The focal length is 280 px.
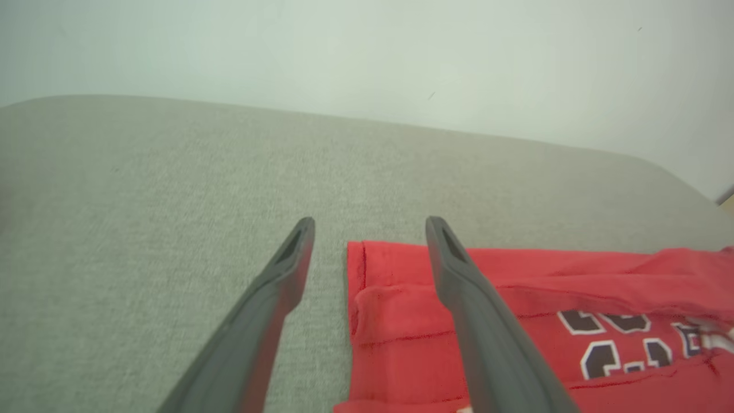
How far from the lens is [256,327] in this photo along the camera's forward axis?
2.59 inches

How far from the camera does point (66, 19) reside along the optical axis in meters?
0.36

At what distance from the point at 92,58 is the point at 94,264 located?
1.473 feet

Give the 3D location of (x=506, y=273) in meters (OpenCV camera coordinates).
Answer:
(0.098, 0.038, 0.193)

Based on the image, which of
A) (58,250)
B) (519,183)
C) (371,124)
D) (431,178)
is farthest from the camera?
(371,124)

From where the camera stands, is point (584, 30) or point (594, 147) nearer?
point (584, 30)

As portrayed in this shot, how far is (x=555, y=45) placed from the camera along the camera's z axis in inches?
19.23

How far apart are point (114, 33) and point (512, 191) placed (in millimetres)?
581

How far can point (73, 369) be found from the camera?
0.389ft

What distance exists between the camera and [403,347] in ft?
0.49

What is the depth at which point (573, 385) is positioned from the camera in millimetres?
151

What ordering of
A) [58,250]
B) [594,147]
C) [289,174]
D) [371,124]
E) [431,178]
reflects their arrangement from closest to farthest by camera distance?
[58,250]
[289,174]
[431,178]
[371,124]
[594,147]

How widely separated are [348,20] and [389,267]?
42.0 cm

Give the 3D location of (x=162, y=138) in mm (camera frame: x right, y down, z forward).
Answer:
(-184, -73, 246)

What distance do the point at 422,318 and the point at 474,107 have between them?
0.52 m

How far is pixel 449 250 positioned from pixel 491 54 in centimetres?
53.4

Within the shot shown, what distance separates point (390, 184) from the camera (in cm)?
25.0

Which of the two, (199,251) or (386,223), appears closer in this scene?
(199,251)

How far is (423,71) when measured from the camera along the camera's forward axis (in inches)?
19.23

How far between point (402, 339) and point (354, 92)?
454 millimetres

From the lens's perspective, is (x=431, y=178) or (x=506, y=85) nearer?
(x=431, y=178)

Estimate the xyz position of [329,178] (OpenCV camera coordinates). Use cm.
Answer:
(-3.2, -3.6, 24.1)

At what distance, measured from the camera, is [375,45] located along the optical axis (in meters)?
0.45
